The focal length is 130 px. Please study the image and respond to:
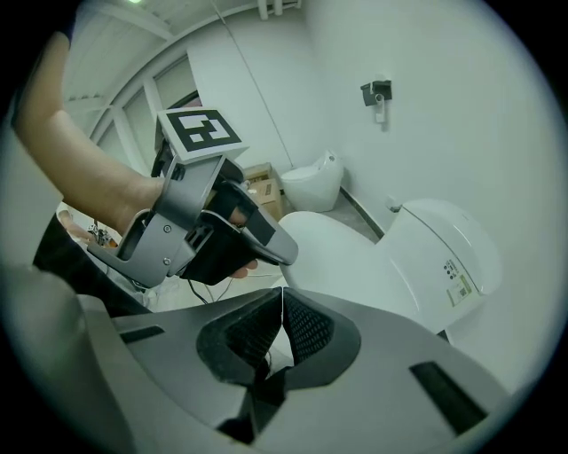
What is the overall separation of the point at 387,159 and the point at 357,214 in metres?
0.698

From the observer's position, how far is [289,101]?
129.4 centimetres

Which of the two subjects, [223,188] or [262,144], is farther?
[262,144]

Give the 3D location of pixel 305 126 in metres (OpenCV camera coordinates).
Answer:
(0.282, -1.269, 1.480)

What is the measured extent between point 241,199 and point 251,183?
4.449 ft

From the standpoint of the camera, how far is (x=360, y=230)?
1128mm

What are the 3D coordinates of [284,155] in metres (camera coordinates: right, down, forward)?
(0.010, -0.959, 1.726)

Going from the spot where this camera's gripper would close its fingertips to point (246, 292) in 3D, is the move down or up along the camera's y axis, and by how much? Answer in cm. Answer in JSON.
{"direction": "down", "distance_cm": 44.2}

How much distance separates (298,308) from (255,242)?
0.071m

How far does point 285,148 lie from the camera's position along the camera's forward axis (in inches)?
65.57

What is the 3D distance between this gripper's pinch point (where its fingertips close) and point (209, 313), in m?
0.064

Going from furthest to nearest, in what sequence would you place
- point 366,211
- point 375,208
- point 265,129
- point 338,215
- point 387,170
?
point 265,129
point 338,215
point 366,211
point 375,208
point 387,170

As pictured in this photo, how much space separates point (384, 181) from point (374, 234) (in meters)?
0.472

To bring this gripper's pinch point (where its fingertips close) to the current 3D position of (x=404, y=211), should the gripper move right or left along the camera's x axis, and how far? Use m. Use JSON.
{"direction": "right", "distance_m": 0.410}

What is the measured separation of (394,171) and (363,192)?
49.0cm

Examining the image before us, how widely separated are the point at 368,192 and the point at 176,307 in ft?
6.450

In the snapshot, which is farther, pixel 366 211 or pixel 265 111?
pixel 265 111

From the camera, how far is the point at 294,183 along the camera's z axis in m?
1.307

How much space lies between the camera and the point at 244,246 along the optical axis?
139 mm

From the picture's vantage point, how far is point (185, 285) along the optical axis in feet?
3.386

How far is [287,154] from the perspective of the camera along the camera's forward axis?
5.638 feet

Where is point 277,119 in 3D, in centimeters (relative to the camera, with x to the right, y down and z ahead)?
(-8.1, -134.0, 143.5)

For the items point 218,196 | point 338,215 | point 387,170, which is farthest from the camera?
point 338,215

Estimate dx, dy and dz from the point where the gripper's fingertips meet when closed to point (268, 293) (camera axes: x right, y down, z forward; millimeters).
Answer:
(-2, -11, -31)

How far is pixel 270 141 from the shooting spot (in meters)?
1.610

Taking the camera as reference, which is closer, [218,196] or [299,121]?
[218,196]

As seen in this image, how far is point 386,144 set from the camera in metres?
0.661
